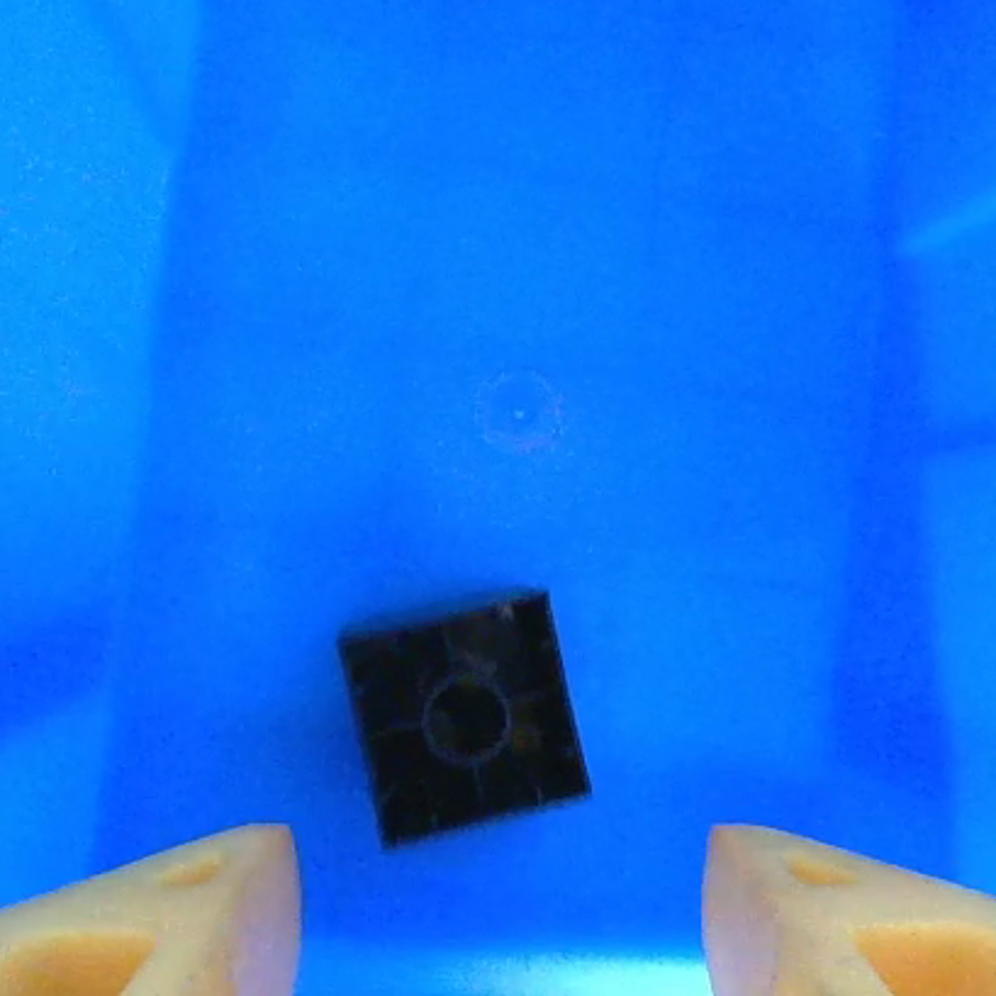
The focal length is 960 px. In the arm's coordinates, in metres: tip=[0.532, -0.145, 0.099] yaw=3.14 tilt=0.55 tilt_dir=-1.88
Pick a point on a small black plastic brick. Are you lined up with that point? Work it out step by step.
Small black plastic brick: pixel (463, 712)
Where the gripper would land: (438, 778)
Error right in the image ≈ 0.005 m
Error up in the image ≈ 0.009 m
Image right, in the arm's axes = (cos(yaw), sin(yaw)) = (cos(3.14), sin(3.14)) = (-1.000, 0.002)
Image up, in the arm's axes = (-sin(yaw), cos(yaw)) = (-0.002, -1.000)
Move = error right × image right + error up × image up = 0.005 × (-1.000, 0.002) + 0.009 × (-0.002, -1.000) = (-0.005, -0.009) m
Goal = tip + move = (0.532, -0.145) + (-0.005, -0.009) = (0.527, -0.154) m
Distance to move = √((-0.005)² + (-0.009)²) = 0.010 m
Lined up (within 0.02 m)? 0.010 < 0.02, so yes
